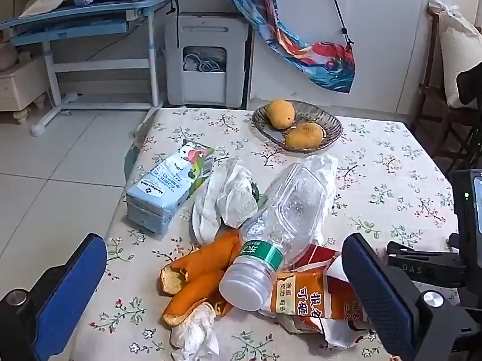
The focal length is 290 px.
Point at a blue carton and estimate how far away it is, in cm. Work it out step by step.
Position in the image: (167, 185)
Opposite edges: (149, 170), (188, 197)
Apparent size = sqrt((188 - 149)^2 + (197 - 170)^2) = 47 px
Actual size: about 5.0 cm
Depth = focal length * actual size / apparent size = 290 * 5.0 / 47 = 30.9 cm
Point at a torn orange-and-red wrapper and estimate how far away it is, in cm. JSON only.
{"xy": [312, 297], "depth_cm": 19.5}
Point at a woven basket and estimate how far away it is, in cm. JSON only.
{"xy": [324, 126], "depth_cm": 47.3}
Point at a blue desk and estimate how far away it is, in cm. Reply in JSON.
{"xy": [82, 22], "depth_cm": 94.7}
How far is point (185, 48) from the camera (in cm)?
122.1
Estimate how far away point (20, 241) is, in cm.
73.9
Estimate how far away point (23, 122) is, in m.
1.29
